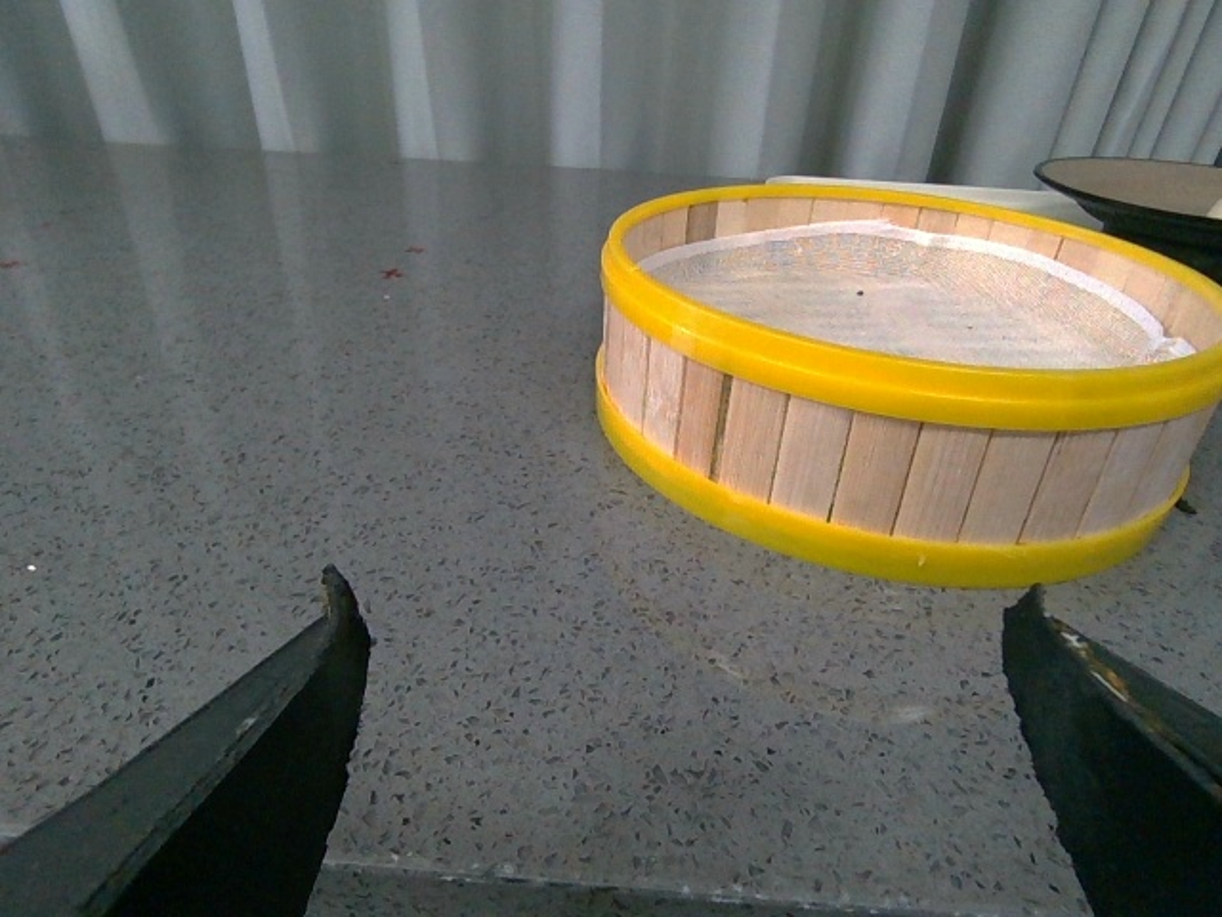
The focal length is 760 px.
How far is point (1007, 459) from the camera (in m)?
0.201
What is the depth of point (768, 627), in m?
0.206
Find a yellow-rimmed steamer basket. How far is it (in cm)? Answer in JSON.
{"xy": [860, 459], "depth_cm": 20.8}
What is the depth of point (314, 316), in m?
0.384
